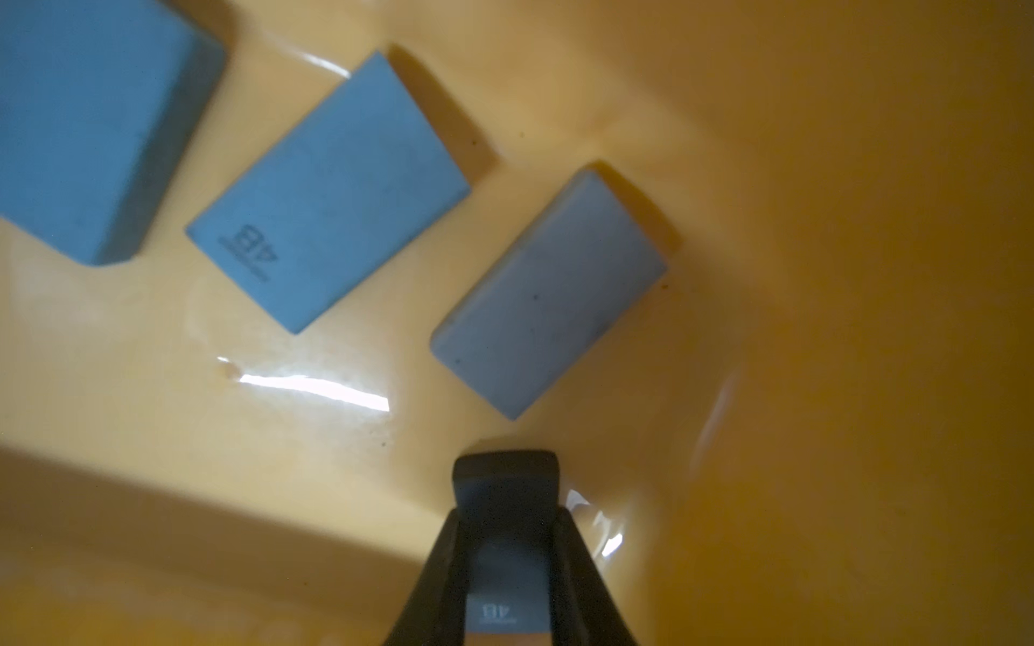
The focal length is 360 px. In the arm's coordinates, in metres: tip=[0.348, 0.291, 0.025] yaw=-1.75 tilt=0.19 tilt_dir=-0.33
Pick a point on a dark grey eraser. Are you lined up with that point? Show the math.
Dark grey eraser: at (507, 593)
Going straight down, the gripper lands at: (511, 528)
Error right in the image: about -0.001 m
Error up in the image: about -0.010 m
Image right, in the arm's axes = (cos(yaw), sin(yaw)) = (cos(-1.75), sin(-1.75)) = (-0.178, -0.984)
Image up, in the arm's axes = (-sin(yaw), cos(yaw)) = (0.984, -0.178)
Move = error right * image right + error up * image up = -0.001 * (-0.178, -0.984) + (-0.010) * (0.984, -0.178) = (-0.010, 0.003) m
New position = tip + move = (0.348, 0.291) + (-0.010, 0.003) = (0.338, 0.294) m
Length of the move = sqrt((-0.010)^2 + 0.003^2) = 0.010 m
Lined up (within 0.02 m)? 0.010 < 0.02, so yes
